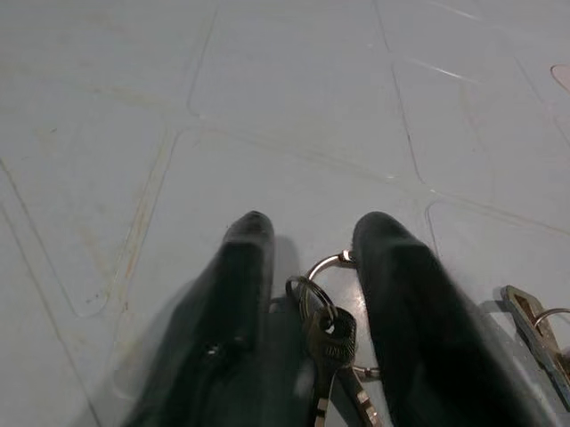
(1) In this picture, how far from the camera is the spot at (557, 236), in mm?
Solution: approx. 158 millimeters
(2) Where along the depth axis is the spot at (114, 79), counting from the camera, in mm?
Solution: approx. 154 millimeters
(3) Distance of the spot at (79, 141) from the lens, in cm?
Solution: approx. 13.2 centimeters
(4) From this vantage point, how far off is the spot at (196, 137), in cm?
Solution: approx. 14.5 centimeters
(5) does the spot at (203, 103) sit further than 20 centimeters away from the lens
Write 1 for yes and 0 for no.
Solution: 0
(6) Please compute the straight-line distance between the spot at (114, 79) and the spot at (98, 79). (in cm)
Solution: approx. 0.6 centimeters
